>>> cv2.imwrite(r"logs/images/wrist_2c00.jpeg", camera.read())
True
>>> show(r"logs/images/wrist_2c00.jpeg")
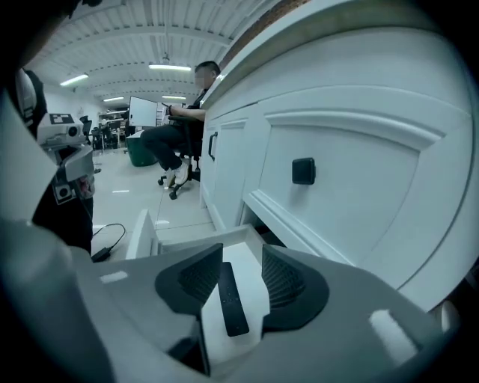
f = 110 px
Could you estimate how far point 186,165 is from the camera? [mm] Approximately 1096 mm.
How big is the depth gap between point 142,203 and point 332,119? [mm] Approximately 750 mm.
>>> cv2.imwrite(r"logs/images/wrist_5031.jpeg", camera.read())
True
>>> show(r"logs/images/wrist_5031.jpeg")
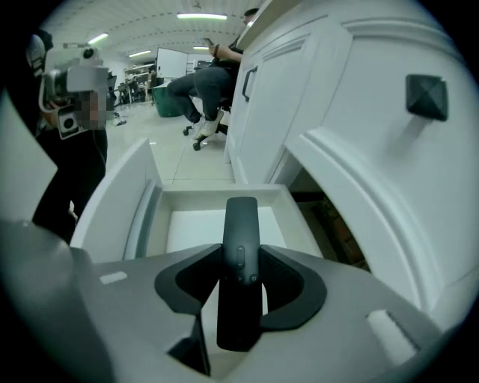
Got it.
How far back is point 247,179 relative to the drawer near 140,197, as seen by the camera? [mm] Approximately 251 mm.
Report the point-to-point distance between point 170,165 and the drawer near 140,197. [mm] Approximately 794 mm.
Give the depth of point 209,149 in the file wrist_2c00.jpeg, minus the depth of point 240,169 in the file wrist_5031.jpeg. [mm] 79 mm.
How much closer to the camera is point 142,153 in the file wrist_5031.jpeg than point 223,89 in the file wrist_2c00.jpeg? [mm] 210 mm.
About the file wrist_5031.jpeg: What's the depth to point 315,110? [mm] Approximately 106 mm.
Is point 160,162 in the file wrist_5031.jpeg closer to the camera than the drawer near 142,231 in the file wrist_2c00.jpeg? No.
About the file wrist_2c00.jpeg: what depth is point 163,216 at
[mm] Approximately 759 mm.
